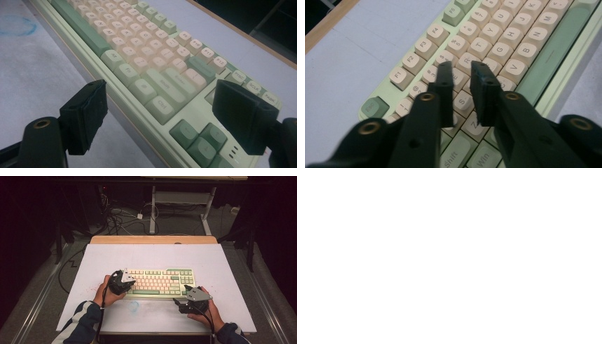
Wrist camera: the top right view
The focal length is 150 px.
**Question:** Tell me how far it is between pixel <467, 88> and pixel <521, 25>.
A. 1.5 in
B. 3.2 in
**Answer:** B. 3.2 in

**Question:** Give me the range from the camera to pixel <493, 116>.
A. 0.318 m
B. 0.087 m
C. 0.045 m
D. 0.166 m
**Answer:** B. 0.087 m

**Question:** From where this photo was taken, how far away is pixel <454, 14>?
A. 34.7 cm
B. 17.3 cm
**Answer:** B. 17.3 cm

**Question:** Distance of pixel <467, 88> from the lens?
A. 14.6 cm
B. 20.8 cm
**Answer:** A. 14.6 cm

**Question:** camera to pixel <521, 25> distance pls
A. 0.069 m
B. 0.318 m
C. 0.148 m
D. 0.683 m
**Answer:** C. 0.148 m

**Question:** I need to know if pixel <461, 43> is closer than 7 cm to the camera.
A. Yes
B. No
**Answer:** B. No

